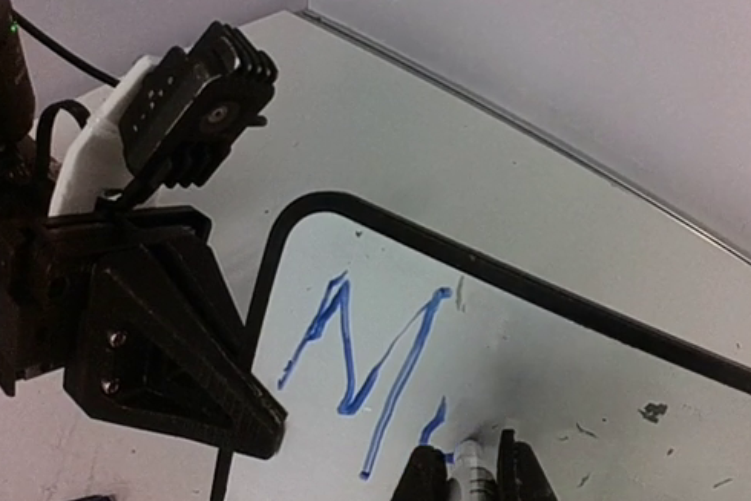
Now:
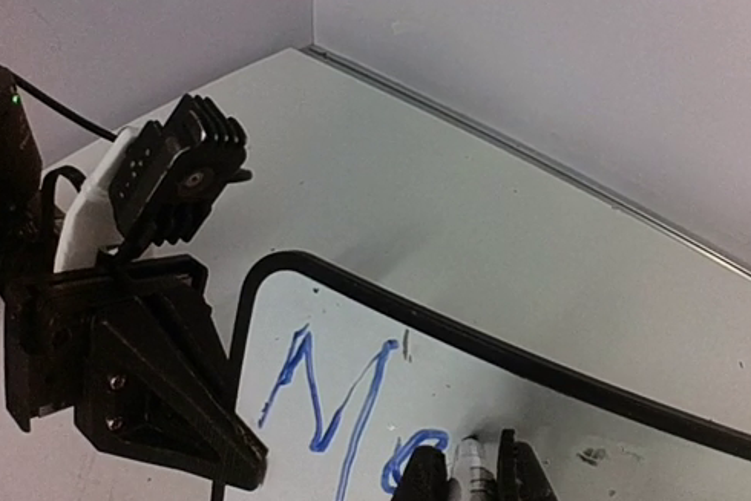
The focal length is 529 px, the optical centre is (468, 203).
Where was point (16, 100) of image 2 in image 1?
[13, 30]
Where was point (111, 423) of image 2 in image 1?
[107, 386]
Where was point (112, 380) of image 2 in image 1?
[112, 337]
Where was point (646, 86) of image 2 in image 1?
[650, 65]
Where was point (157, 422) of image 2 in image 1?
[158, 384]
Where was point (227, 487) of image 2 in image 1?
[236, 457]
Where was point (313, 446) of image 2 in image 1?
[342, 409]
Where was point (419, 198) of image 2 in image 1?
[417, 165]
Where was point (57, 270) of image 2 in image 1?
[52, 213]
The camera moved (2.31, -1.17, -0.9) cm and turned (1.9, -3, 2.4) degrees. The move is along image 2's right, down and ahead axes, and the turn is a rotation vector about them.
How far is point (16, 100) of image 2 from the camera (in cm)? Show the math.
Same point in image 1: (13, 30)
Lens distortion: too large to triangulate
Depth ≈ 16.9 cm
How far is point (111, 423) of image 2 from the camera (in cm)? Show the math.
Same point in image 1: (107, 386)
Lens distortion: too large to triangulate
Depth ≈ 15.7 cm
